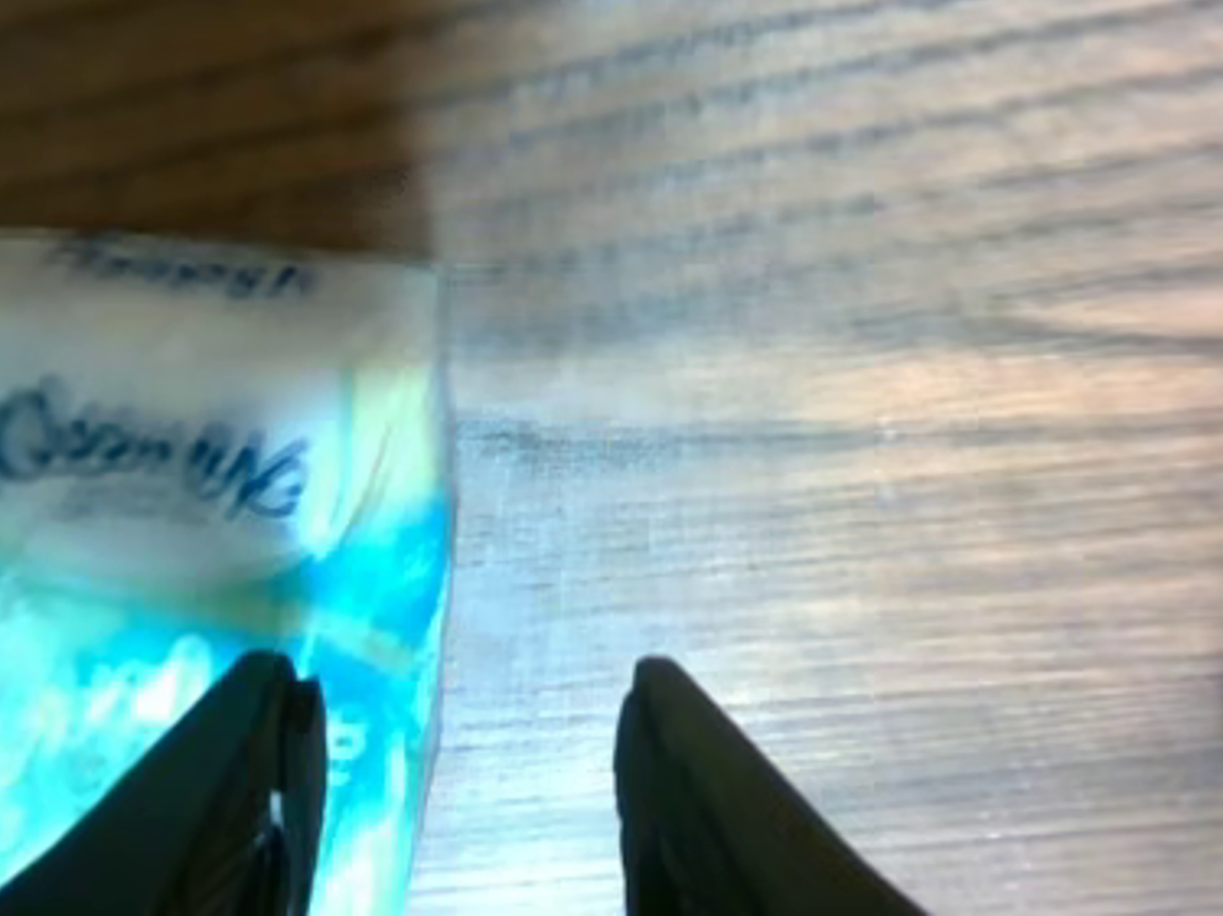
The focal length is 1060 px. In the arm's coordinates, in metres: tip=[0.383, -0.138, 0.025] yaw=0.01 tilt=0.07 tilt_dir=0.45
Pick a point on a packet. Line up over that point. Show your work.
Packet: pixel (141, 409)
Going straight down, the gripper lands at: (445, 635)
Error right in the picture ≈ -0.026 m
Error up in the picture ≈ 0.026 m
Picture right, in the arm's axes = (cos(yaw), sin(yaw)) = (cos(0.01), sin(0.01)) = (1.000, 0.010)
Picture up, in the arm's axes = (-sin(yaw), cos(yaw)) = (-0.010, 1.000)
Move = error right · picture right + error up · picture up = -0.026 · (1.000, 0.010) + 0.026 · (-0.010, 1.000) = (-0.026, 0.026) m
Target = tip + move = (0.383, -0.138) + (-0.026, 0.026) = (0.357, -0.112) m
Length of the move = √((-0.026)² + 0.026²) = 0.037 m
Lined up to begin with (within 0.02 m)? 0.037 ≥ 0.02, so no
